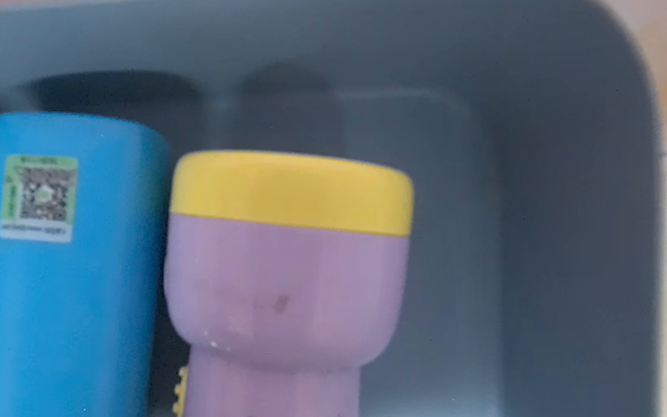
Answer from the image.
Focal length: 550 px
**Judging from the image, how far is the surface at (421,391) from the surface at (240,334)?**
Best guess: 6.4 centimeters.

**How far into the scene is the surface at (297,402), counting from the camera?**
Roughly 8.9 centimeters from the viewpoint.

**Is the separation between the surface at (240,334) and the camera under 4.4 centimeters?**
No

